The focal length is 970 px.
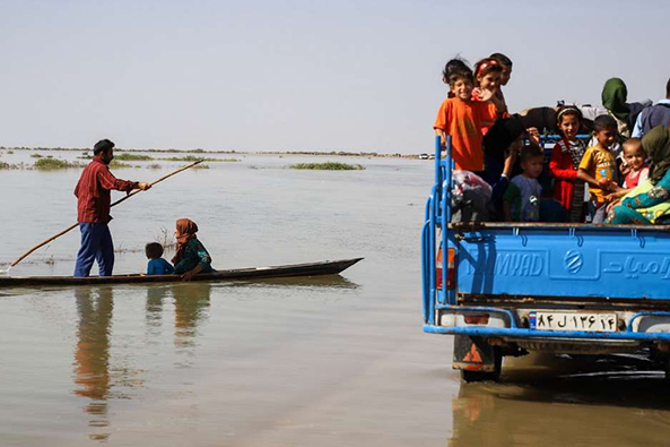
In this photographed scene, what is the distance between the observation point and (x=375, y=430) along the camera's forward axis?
21.0 feet

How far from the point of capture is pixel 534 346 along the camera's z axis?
23.5 feet

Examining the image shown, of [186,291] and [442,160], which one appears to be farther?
[186,291]

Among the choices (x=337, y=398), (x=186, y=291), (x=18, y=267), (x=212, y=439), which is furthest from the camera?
(x=18, y=267)

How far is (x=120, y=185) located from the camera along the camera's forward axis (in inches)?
501

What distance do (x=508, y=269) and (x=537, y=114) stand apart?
238 cm

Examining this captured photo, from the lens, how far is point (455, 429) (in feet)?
21.1

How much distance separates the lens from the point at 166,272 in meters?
13.4

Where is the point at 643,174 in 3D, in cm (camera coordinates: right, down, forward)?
(233, -37, 746)

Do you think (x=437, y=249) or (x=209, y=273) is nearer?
(x=437, y=249)

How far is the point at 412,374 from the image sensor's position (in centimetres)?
836

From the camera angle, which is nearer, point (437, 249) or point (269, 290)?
point (437, 249)

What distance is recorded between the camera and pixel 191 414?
6.74 metres

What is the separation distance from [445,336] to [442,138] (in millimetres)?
3526

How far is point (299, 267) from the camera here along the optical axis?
14495 millimetres

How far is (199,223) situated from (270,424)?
20704 mm

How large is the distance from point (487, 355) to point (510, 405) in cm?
41

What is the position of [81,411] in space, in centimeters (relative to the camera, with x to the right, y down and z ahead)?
(-177, 131, 673)

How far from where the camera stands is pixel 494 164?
7693 millimetres

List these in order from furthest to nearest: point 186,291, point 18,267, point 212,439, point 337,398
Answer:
point 18,267, point 186,291, point 337,398, point 212,439

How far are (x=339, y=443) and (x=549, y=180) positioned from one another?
118 inches

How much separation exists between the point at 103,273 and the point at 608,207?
24.8ft

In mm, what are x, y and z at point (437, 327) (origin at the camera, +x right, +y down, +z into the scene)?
(721, 730, 6847)
